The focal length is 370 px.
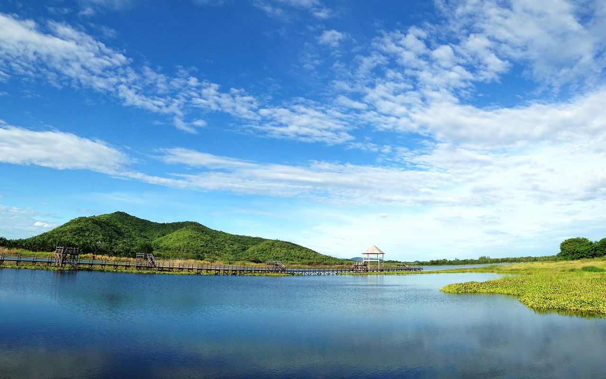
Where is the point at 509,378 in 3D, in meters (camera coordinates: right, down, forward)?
(8.58, 7.85, 15.29)

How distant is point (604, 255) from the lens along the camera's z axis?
75.6m

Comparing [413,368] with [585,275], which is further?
[585,275]

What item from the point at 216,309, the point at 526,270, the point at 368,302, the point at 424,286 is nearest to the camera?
the point at 216,309

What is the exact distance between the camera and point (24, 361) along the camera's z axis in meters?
16.2

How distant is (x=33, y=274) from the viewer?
5184cm

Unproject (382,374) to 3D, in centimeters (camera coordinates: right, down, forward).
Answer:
(343, 798, 1593)

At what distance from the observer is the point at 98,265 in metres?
74.4

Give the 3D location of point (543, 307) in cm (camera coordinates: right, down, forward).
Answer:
(2131, 1042, 3259)

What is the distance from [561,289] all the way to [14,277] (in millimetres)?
63170

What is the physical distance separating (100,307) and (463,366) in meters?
26.6

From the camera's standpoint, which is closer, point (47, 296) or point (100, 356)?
point (100, 356)

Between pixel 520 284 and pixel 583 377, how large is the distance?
33.5m

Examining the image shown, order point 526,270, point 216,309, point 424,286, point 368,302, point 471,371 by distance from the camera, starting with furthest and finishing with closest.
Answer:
point 526,270 > point 424,286 > point 368,302 > point 216,309 > point 471,371

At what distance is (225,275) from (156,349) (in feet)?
198

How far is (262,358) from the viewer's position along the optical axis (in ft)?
58.7

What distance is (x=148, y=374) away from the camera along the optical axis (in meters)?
15.3

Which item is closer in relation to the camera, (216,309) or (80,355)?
(80,355)

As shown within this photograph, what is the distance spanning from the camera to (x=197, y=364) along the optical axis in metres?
16.8

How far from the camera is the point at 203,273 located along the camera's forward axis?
77.8 metres

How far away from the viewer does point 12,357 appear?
16547mm

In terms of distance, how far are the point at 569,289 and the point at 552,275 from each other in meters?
15.7

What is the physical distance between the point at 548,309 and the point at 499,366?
19.5 m
